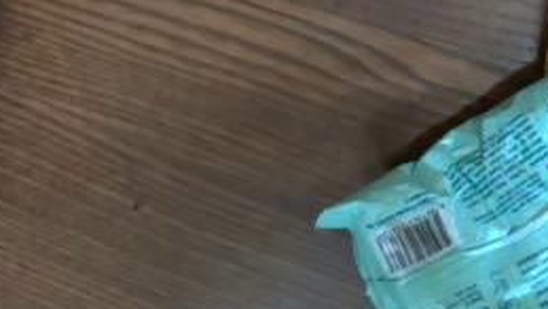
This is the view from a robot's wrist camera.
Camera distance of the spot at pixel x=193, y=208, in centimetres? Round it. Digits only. 29
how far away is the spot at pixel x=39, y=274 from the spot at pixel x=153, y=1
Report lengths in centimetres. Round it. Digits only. 13
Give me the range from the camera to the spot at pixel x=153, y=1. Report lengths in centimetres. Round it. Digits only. 28
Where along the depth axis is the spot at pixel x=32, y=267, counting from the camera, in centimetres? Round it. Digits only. 31
